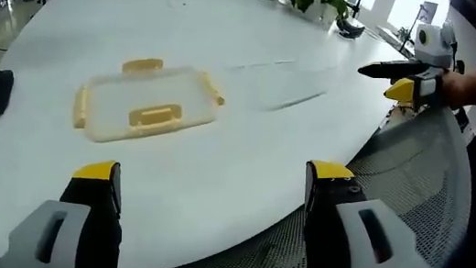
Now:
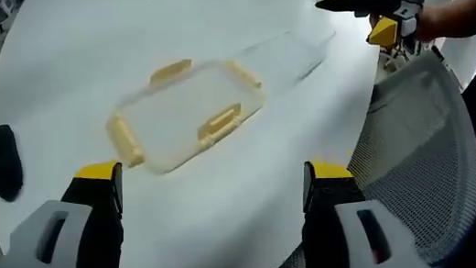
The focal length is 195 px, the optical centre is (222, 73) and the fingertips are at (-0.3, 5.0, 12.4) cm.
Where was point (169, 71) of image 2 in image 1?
[140, 65]
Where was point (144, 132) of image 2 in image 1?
[97, 107]
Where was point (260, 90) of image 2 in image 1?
[220, 105]
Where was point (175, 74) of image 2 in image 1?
[148, 71]
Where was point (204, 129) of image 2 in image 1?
[136, 117]
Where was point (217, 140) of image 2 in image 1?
[150, 134]
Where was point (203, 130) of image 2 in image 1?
[135, 118]
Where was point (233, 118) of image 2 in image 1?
[172, 119]
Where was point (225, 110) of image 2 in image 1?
[161, 106]
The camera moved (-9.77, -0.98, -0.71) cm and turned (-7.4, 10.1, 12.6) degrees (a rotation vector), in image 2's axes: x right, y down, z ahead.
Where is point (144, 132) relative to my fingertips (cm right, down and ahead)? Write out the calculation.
Same point in image 1: (97, 107)
Lens distortion: too large to triangulate
Estimated depth ≈ 19.9 cm
Right of the camera ≈ -8.8 cm
Down from the camera ≈ 6.6 cm
From the fingertips = (right, down, depth) - fingertips = (-8.8, 6.6, 19.9) - (-0.3, 5.0, 12.4) = (-8.5, 1.6, 7.5) cm
Between the fingers? no
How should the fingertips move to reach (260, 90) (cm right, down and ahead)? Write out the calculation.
Same point in image 1: (220, 105)
Lens distortion: small
Without the rotation = (220, 105) rotated by (7.4, -10.1, -12.6) degrees = (190, 83)
Shift in x = 190 - 260 = -70 px
Pixels from centre = 190 - 222 = -32 px
Depth = (focal length · move right - pixels from centre · move ahead) / shift = (195 · (-9.77) - (-32) · (-0.71)) / (-70) = (-1905.15 - 22.72) / (-70) = -1927.87 / (-70) = 27.5 cm
Right of the camera = (x - centre x) · depth / focal length = (260 - 222) · 27.5 / 195 = 5.4 cm
Down from the camera = (y - centre y) · depth / focal length = (90 - 73) · 27.5 / 195 = 2.4 cm
From the fingertips = (right, down, depth) - fingertips = (5.4, 2.4, 27.5) - (-0.3, 5.0, 12.4) = (5.7, -2.6, 15.1) cm
Between the fingers? no
